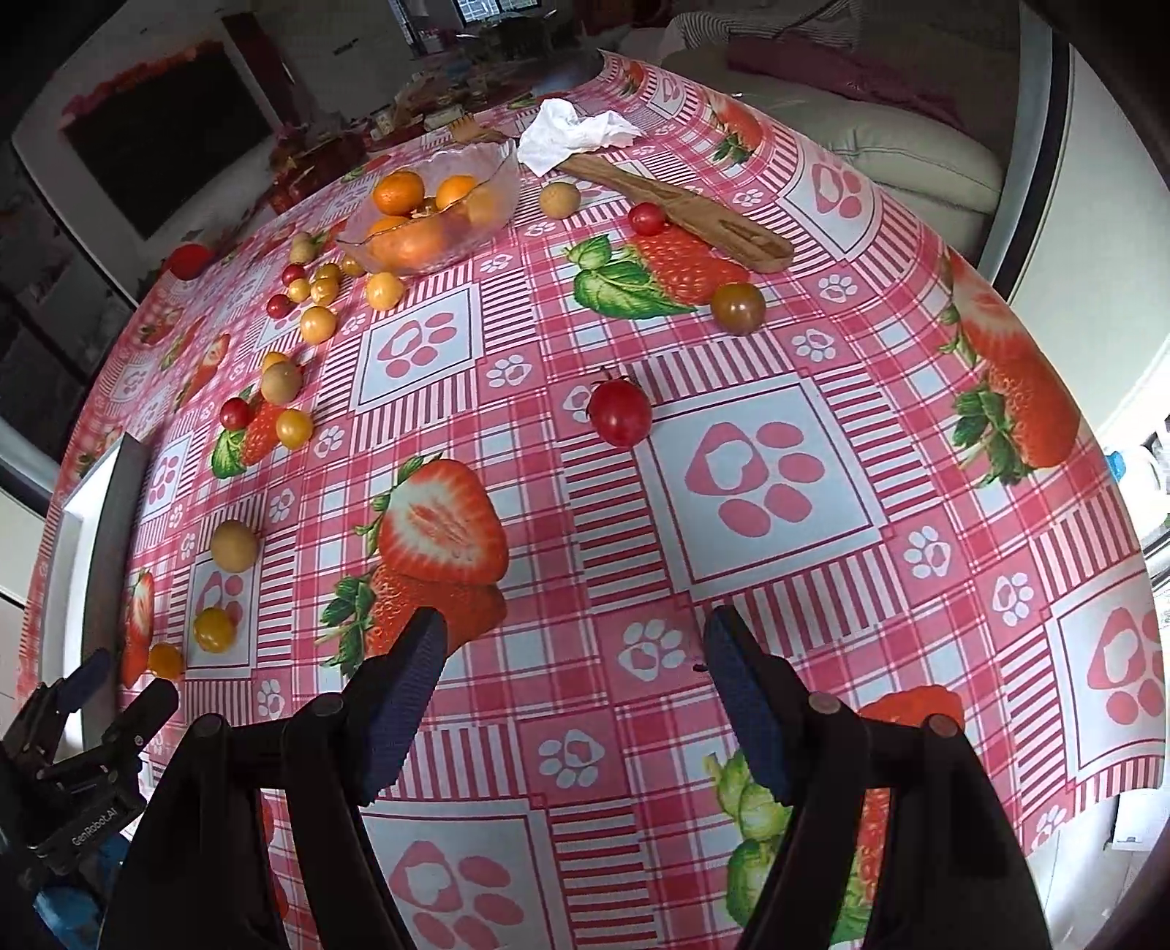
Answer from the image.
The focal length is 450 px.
### Give your best guess for how wide the red cherry tomato at (619, 407) is. Answer in centimeters. Format: JSON
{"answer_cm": 2}

### What's the range from the camera to the white tissue at (558, 133) (centimeters)? Format: JSON
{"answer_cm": 26}

### What is the direct line distance between the dark tomato at (737, 305) and the white tissue at (558, 133) (centimeters)? Format: JSON
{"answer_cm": 24}

